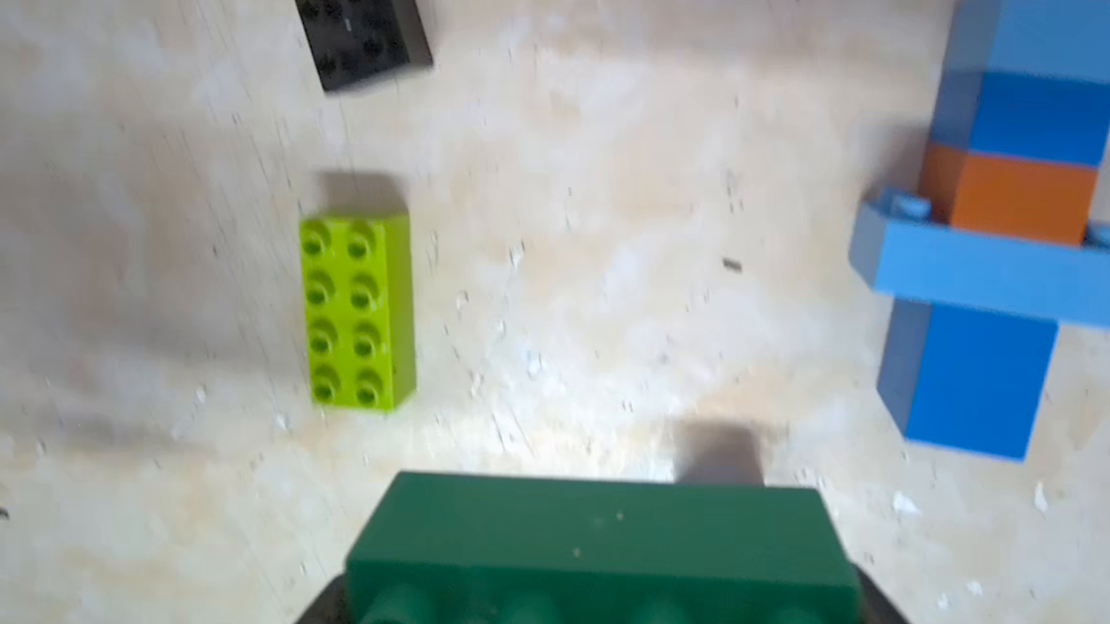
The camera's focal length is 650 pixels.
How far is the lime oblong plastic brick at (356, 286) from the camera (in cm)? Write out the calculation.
Physical span: about 6.2 cm
Edge pixels: (353, 217), (362, 408)
Apparent span = sqrt((362 - 353)^2 + (408 - 217)^2) = 191 px
Distance = focal length * physical span / apparent span = 650 * 6.2 / 191 = 21.1 cm
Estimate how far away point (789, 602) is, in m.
0.076
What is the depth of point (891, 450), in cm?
21.8
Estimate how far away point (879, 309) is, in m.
0.210
